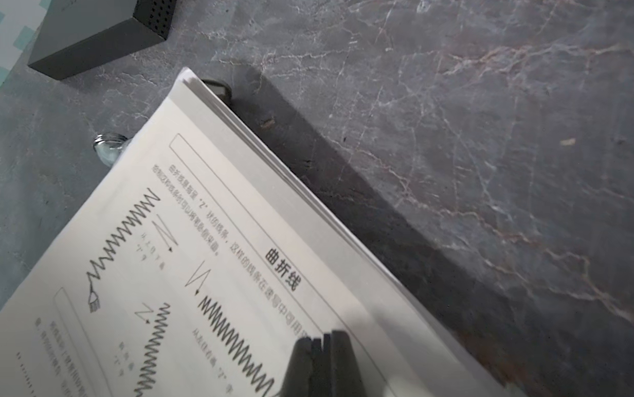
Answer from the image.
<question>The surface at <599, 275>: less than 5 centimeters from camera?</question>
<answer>No.</answer>
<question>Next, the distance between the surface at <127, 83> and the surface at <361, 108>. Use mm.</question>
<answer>196 millimeters.</answer>
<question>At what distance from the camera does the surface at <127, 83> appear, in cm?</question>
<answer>25.0 centimeters.</answer>
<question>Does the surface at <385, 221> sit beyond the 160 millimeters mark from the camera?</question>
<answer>No.</answer>
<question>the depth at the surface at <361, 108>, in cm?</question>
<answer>14.3 centimeters.</answer>
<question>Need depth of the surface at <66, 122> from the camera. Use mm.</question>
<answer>285 millimeters.</answer>
